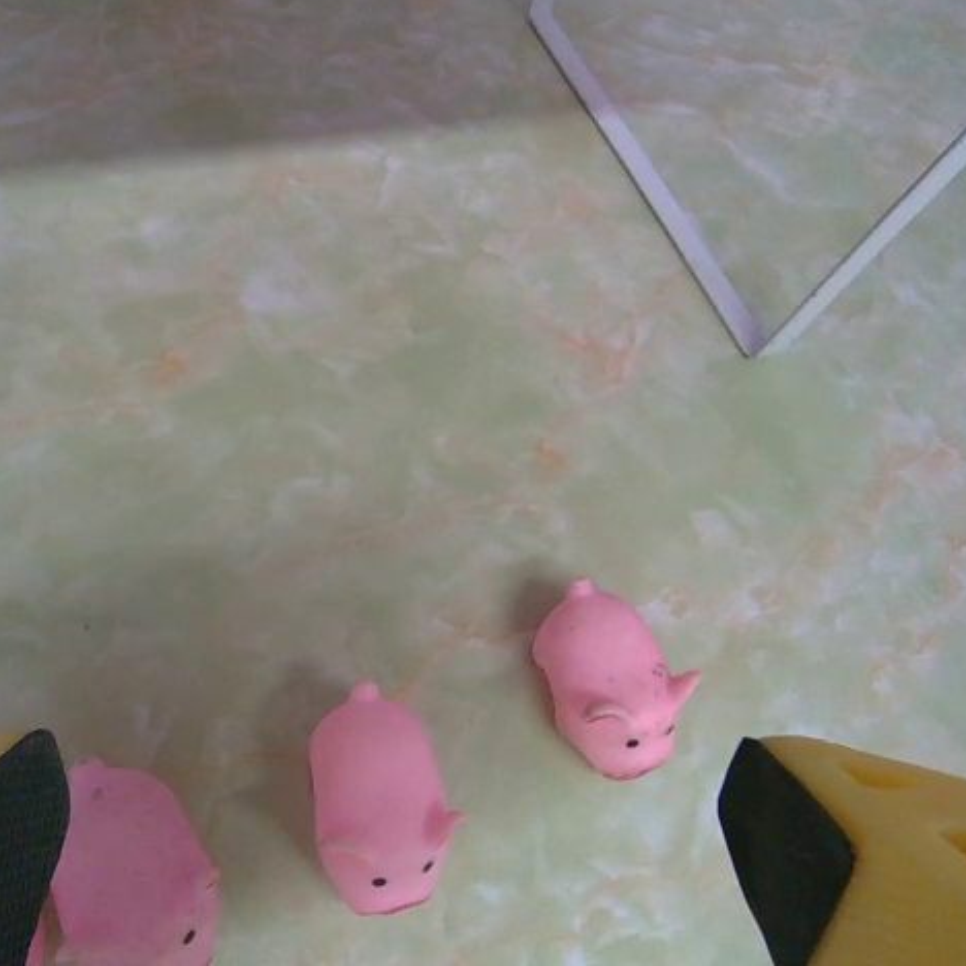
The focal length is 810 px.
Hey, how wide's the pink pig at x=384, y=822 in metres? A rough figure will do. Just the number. 0.03
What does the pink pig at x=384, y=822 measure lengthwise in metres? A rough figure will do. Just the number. 0.05
